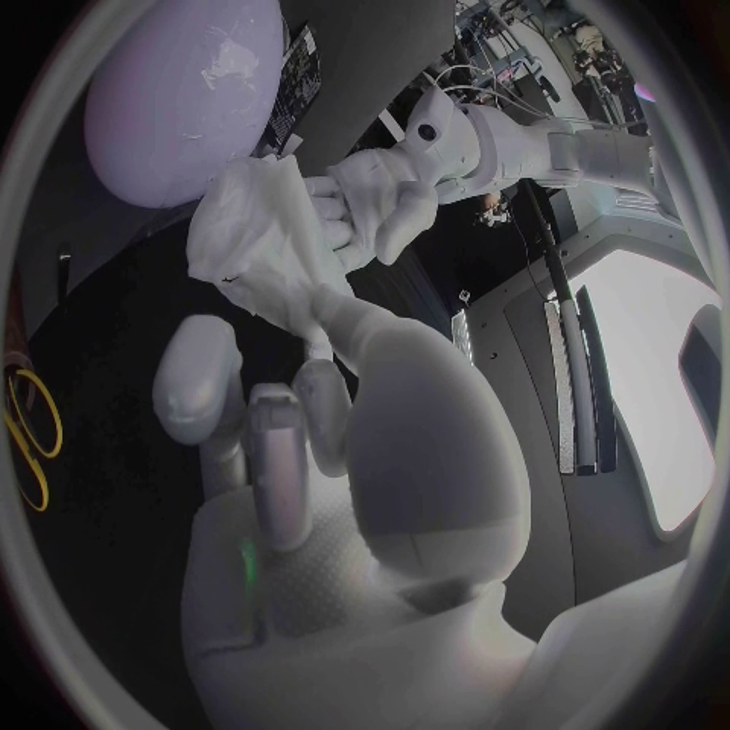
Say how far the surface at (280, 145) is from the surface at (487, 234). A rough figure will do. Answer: around 2.7 m
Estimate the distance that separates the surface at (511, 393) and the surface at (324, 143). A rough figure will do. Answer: around 1.8 m
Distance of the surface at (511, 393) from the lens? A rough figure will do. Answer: around 1.4 m
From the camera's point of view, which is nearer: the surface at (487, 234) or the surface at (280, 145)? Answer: the surface at (280, 145)
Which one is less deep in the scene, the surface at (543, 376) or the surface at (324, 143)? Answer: the surface at (324, 143)
